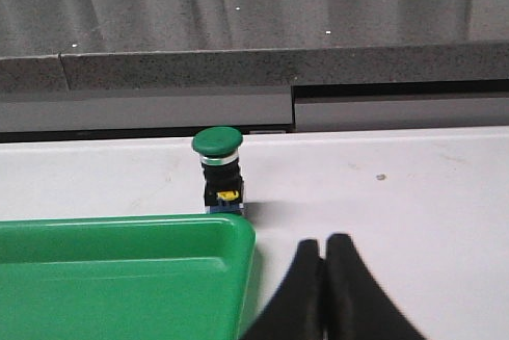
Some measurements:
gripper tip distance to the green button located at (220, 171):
11.2 in
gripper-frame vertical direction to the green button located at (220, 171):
down
